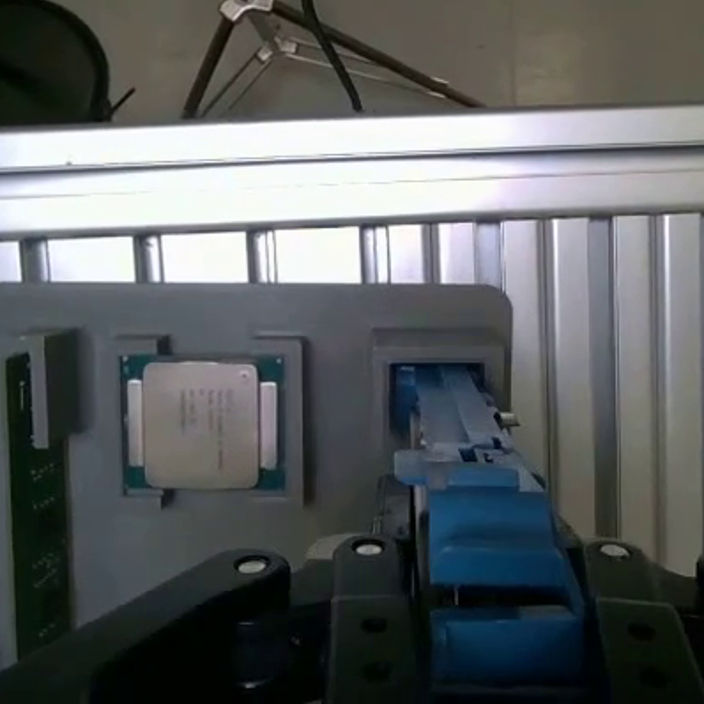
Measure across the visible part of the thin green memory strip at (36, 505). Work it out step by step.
True span ≈ 1.8 cm
Opposite edges: (11, 506), (66, 504)
Apparent span = sqrt((66 - 11)^2 + (506 - 504)^2) = 55 px
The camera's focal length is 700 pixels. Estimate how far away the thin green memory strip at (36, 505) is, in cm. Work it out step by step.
Distance = focal length * true span / apparent span = 700 * 1.8 / 55 = 22.9 cm
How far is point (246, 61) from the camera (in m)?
0.994
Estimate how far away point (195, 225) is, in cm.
24.6
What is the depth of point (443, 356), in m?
0.222
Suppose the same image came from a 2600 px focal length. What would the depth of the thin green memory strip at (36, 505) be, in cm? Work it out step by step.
Distance = focal length * true span / apparent span = 2600 * 1.8 / 55 = 85.1 cm
